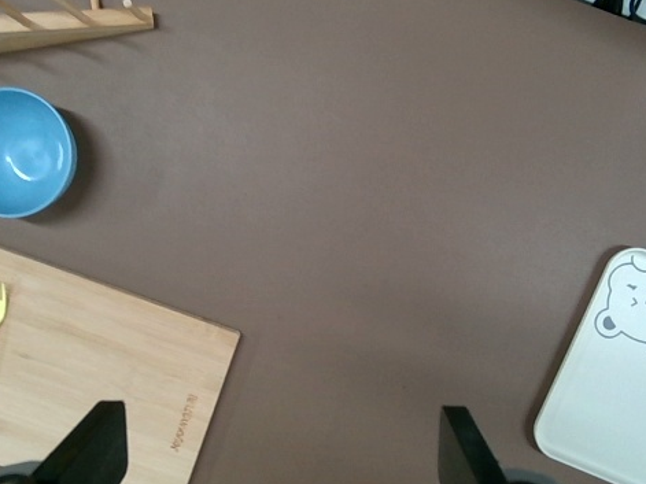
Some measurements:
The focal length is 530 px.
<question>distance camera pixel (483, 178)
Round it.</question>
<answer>24 in</answer>
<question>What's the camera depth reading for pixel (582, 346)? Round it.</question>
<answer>25 in</answer>
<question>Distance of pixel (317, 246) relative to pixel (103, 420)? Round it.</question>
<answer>19 in</answer>
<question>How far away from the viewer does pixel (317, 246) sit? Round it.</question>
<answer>24 in</answer>
